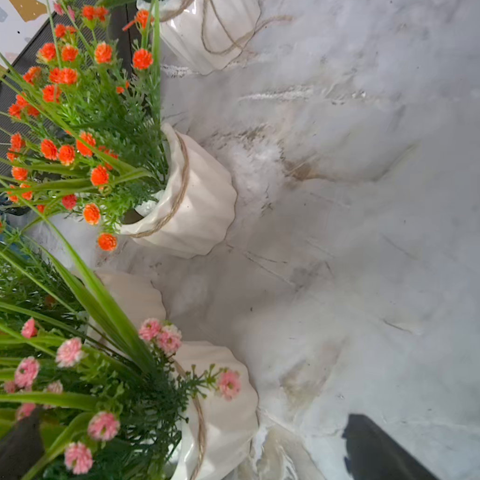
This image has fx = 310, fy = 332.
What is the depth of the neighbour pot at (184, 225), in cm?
23.0
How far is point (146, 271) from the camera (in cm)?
32.3
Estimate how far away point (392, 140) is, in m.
0.21
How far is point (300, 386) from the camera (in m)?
0.21
